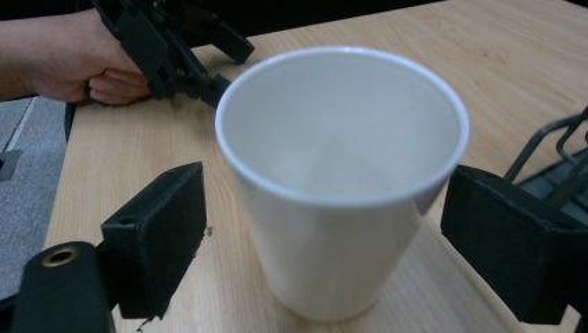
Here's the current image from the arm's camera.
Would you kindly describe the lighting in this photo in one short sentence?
The lighting is fairly dim and soft, with the top edge of the photo very dark.

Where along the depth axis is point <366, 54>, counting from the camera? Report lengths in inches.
4.5

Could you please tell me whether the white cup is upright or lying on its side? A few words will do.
Standing upright

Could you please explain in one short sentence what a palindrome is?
A palindrome is a word or phrase that reads the same forwards and backwards, such as "level".

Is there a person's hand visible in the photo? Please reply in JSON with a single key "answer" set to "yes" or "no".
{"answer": "yes"}

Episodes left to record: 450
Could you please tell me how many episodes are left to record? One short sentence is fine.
There are 450 episodes left to record.

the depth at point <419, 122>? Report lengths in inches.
4.4

